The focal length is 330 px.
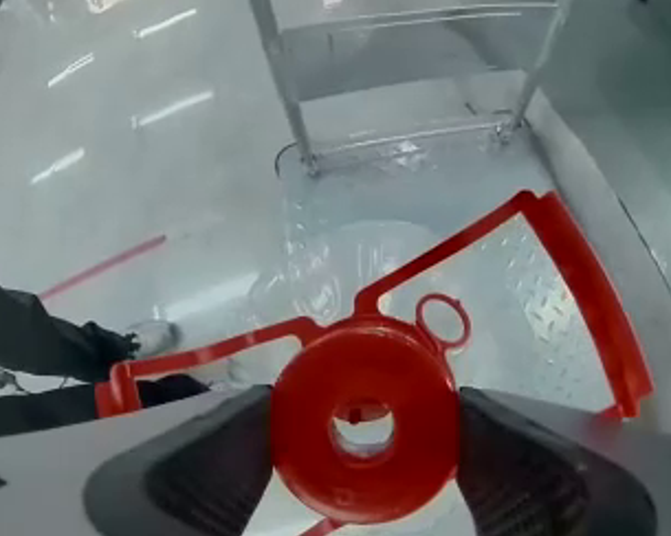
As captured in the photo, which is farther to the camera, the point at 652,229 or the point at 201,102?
the point at 201,102

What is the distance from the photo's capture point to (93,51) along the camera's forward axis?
124.1cm

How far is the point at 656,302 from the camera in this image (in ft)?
1.690

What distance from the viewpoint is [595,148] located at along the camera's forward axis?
568mm

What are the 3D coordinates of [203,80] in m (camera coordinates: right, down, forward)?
(-0.507, -0.683, 1.090)

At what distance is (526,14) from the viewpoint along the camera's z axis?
14.66 inches

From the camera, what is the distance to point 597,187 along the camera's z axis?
0.575m

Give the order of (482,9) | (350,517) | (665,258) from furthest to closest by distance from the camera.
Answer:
(665,258)
(482,9)
(350,517)

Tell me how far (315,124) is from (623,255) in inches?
35.95

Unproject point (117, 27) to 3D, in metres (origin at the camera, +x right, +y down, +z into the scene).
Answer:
(-1.127, -1.153, 1.269)

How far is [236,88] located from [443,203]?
2.820 feet

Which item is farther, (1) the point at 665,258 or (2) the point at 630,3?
(2) the point at 630,3

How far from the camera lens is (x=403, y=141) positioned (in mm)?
699

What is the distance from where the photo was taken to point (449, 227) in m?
0.653

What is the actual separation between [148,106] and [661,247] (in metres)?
1.606

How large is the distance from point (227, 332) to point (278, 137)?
0.597 metres

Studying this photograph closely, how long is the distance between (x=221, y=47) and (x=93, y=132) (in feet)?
1.981

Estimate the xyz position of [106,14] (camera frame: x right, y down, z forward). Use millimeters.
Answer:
(-1284, -1313, 1323)

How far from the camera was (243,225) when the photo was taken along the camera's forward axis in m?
0.930

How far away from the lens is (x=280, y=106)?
1018 millimetres

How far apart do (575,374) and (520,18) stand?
2.144ft

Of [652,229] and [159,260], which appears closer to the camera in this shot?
[652,229]

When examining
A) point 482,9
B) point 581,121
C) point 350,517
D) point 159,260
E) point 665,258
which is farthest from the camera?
point 159,260
